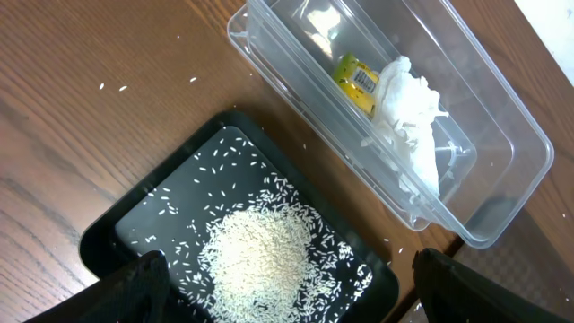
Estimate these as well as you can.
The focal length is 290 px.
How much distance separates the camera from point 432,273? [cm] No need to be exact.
8 cm
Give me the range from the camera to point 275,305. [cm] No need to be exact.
32 cm
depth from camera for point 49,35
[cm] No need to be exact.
27 cm
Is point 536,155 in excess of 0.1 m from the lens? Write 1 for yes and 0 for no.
1
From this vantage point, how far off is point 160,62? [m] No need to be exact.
0.29 m
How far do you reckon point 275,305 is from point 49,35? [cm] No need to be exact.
35 cm
